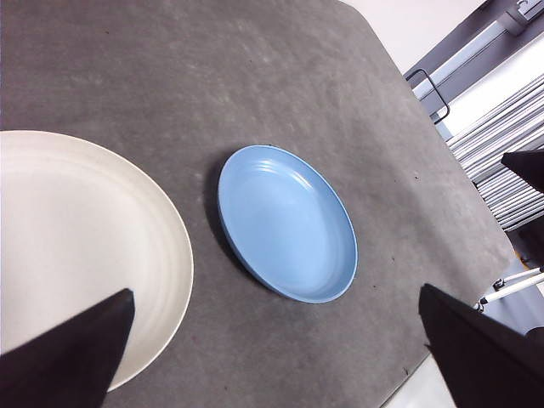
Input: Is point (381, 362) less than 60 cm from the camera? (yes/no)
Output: Yes.
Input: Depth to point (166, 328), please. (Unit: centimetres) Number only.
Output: 29.4
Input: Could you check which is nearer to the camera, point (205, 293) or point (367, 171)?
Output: point (205, 293)
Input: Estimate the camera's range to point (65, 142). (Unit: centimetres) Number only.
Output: 32.1
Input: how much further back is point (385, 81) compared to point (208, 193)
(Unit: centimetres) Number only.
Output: 52.6
